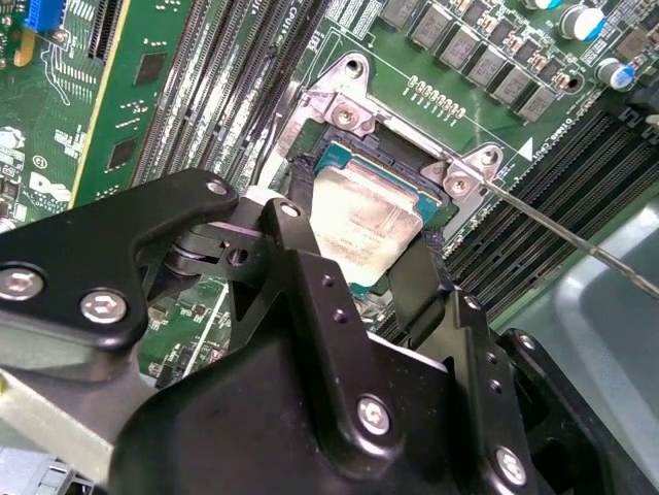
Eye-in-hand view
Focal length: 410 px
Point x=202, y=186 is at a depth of 101mm.
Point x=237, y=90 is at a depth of 130mm.
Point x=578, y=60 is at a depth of 123mm.
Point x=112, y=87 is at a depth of 103mm.
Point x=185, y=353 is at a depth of 209mm.
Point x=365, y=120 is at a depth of 131mm.
